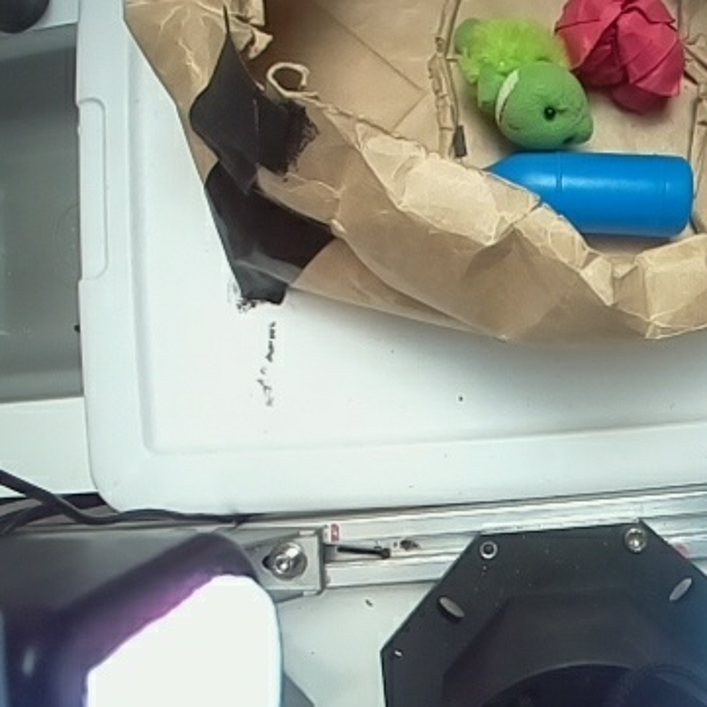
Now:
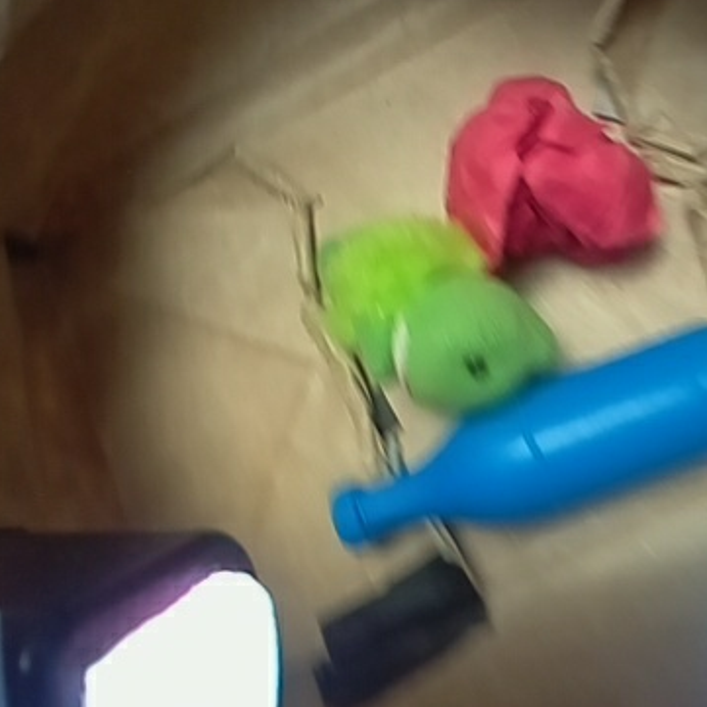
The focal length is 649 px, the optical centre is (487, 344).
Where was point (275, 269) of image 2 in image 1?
[421, 25]
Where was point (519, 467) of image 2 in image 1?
[544, 188]
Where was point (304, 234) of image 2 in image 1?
[450, 11]
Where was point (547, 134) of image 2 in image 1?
[640, 5]
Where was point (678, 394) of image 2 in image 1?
[650, 186]
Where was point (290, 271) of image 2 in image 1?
[432, 31]
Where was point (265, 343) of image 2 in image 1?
[396, 69]
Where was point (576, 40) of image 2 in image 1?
out of view
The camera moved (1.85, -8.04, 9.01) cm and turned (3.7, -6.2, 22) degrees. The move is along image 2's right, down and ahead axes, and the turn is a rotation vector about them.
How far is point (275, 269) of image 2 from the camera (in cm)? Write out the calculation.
In image 1: (421, 25)
Lens distortion: small
Without the rotation = (421, 25) rotated by (-3.7, 6.2, -22) degrees = (389, 111)
Shift in y = 111 - 269 = -158 px
Pixels from centre = 111 - 344 = -233 px
Depth = (focal length · move down - pixels from centre · move ahead) / shift = (649 · (-8.04) - (-233) · 9.01) / (-158) = (-5217.96 - (-2099.33)) / (-158) = -3118.63 / (-158) = 19.7 cm
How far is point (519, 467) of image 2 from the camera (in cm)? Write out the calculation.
In image 1: (544, 188)
Lens distortion: small
Without the rotation = (544, 188) rotated by (-3.7, 6.2, -22) degrees = (558, 206)
Shift in y = 206 - 467 = -261 px
Pixels from centre = 206 - 344 = -138 px
Depth = (focal length · move down - pixels from centre · move ahead) / shift = (649 · (-8.04) - (-138) · 9.01) / (-261) = (-5217.96 - (-1243.38)) / (-261) = -3974.58 / (-261) = 15.2 cm
